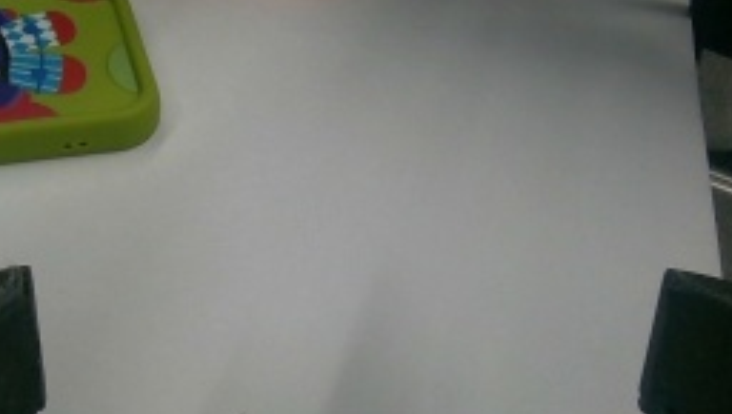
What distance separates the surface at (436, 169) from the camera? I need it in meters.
about 0.218 meters
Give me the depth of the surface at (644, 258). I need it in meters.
about 0.218 meters
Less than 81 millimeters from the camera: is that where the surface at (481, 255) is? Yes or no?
no
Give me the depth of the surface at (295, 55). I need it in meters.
about 0.237 meters
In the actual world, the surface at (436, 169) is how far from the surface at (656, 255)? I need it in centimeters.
about 7.9 centimeters
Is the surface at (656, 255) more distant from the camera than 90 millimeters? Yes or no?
yes
